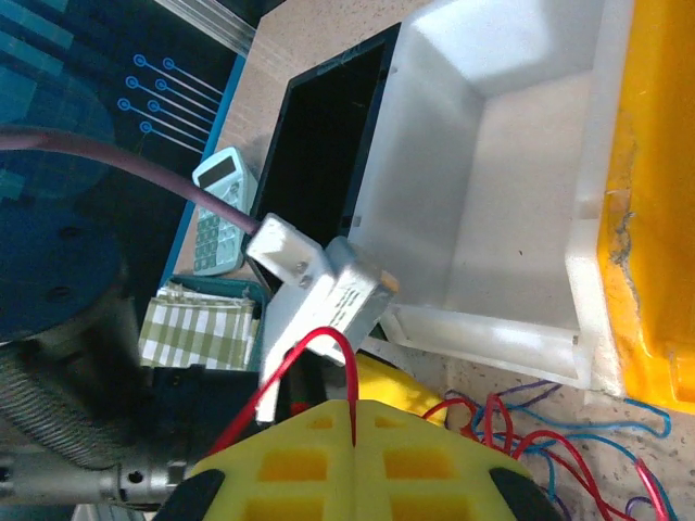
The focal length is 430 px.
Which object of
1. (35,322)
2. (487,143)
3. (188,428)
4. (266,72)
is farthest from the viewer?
(266,72)

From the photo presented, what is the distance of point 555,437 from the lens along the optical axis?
0.194m

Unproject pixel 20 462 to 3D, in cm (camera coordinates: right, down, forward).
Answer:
(-12.3, 7.4, 15.7)

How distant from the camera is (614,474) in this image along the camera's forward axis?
17.5 cm

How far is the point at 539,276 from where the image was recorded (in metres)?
0.220

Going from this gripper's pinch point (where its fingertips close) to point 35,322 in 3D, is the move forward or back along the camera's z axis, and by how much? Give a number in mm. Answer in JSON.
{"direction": "forward", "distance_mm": 20}

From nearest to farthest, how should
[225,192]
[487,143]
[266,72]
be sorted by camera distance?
[487,143]
[225,192]
[266,72]

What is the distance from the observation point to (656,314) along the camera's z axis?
0.433 ft

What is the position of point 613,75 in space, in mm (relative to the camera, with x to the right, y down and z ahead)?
(87, -63, 139)

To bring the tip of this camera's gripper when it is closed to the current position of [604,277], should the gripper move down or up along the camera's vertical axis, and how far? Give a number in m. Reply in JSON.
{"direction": "up", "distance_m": 0.031}

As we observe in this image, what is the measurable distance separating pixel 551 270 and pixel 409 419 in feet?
0.546

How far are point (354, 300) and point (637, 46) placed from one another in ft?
0.414

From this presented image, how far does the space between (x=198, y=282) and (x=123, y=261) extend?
16.46 inches

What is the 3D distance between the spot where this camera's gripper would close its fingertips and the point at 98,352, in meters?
0.086

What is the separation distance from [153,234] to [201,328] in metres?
0.285

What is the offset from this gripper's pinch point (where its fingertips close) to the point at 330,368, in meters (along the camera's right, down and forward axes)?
(-0.010, 0.015, 0.110)

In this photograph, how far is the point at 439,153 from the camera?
0.829ft

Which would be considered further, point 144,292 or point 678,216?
point 144,292

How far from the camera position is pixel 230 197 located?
50.0cm

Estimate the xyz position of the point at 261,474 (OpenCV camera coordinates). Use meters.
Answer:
(-0.014, 0.033, 0.066)

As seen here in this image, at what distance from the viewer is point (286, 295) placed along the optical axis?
7.01 inches

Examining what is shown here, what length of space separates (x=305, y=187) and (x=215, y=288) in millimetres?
226

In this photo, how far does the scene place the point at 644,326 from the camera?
131 millimetres

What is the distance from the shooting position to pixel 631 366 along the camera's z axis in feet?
0.463

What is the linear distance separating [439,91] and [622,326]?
172 millimetres

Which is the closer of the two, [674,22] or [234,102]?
[674,22]

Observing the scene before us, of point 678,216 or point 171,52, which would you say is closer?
point 678,216
